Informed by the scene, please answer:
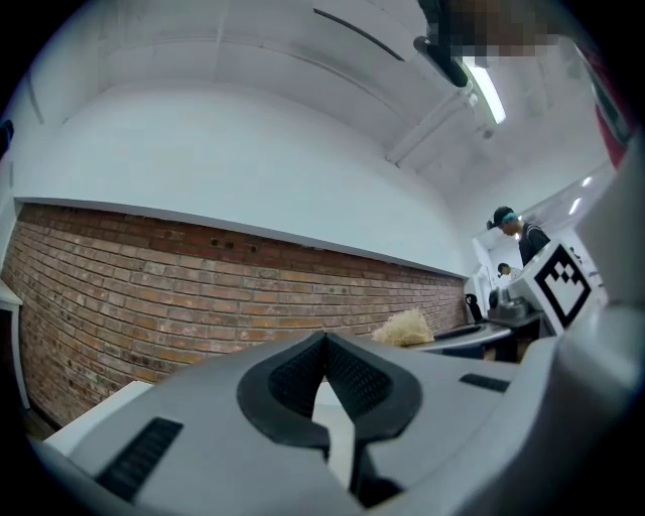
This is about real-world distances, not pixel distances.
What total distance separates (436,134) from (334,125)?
4.455 feet

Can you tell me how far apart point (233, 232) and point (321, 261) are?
1.700 feet

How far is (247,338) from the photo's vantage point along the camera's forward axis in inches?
23.44

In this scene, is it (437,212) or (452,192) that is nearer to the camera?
(437,212)

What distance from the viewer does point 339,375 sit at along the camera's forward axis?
0.284ft

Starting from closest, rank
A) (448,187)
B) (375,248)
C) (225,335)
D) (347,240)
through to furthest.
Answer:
1. (225,335)
2. (347,240)
3. (375,248)
4. (448,187)

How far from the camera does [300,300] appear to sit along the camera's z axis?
77.0 centimetres

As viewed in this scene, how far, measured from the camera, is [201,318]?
0.529m

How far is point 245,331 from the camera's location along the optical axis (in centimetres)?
60.1

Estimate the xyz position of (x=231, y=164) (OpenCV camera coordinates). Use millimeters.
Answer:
(-494, -507, 680)

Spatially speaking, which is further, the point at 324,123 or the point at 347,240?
the point at 324,123

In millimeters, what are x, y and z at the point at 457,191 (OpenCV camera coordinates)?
(2781, -1364, 2388)

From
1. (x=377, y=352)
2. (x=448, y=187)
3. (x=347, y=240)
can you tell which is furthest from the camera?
(x=448, y=187)

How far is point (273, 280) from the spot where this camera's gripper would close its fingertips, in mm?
679

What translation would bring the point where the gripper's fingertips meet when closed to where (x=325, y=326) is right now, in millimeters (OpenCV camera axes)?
(7, 317, 675)

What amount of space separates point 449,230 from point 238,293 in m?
2.946

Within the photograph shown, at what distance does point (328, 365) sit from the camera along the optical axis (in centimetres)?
9.9

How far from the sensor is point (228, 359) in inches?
2.49

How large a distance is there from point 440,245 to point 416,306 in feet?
3.084

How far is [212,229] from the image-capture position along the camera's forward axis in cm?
66.6

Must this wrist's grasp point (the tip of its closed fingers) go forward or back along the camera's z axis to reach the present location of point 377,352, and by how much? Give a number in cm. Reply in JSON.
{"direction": "back", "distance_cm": 3.5}

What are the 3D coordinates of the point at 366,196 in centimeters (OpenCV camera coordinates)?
(35.0, -49.2, 113.3)

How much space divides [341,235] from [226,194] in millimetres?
638

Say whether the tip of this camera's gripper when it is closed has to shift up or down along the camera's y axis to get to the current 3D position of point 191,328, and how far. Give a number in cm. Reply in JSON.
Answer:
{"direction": "down", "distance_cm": 24.6}

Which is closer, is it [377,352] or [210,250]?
[377,352]

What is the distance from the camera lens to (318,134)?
1.169 m

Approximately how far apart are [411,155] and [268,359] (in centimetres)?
254.7
